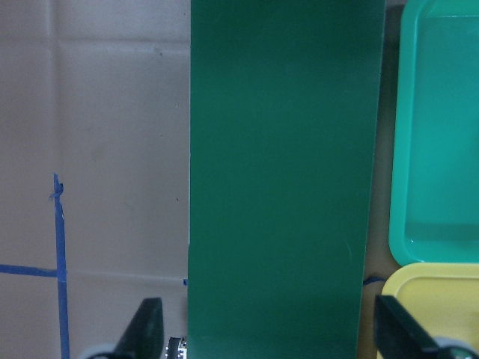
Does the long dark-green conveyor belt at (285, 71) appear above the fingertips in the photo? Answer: yes
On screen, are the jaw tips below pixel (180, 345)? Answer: no
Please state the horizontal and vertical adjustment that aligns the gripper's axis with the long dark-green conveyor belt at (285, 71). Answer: right 22 mm / up 132 mm
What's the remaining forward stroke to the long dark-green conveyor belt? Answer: 121 mm
